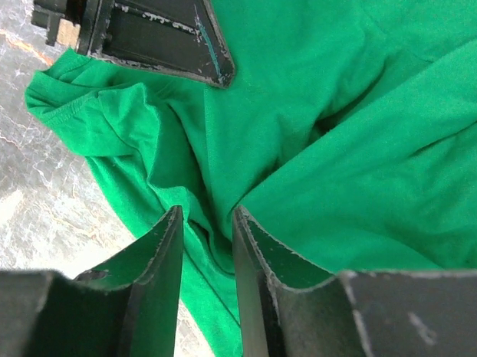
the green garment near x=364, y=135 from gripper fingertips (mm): 105
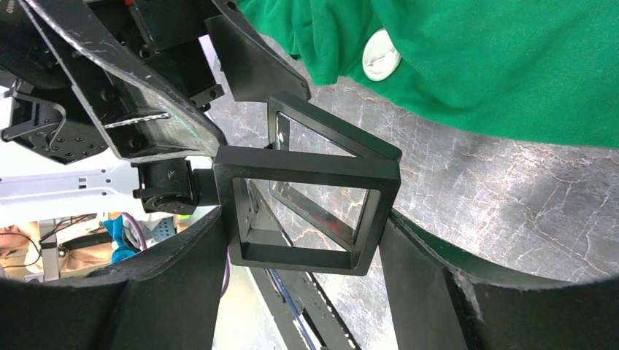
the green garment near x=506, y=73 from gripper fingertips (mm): 143
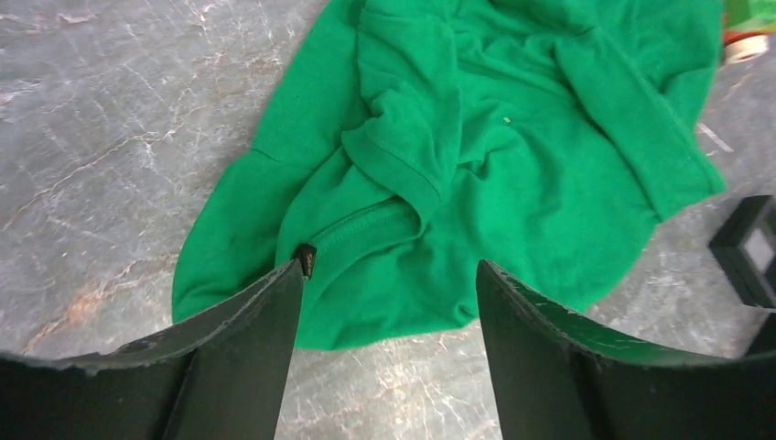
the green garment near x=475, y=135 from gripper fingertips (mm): 129
